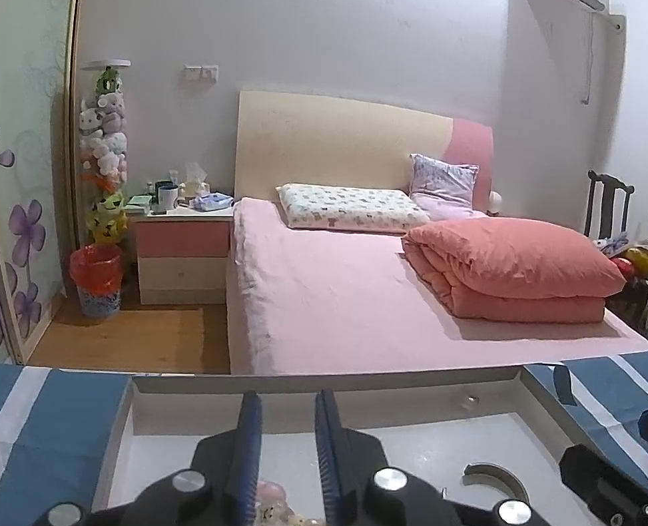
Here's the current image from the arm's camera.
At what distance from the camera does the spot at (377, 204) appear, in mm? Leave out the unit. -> 1875
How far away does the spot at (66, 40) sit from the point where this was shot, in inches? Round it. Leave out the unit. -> 60
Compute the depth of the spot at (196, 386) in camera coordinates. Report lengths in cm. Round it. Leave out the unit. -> 26
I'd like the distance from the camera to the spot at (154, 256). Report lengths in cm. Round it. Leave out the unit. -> 177
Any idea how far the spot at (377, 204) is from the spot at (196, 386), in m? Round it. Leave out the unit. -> 1.68
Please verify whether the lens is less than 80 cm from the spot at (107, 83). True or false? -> false
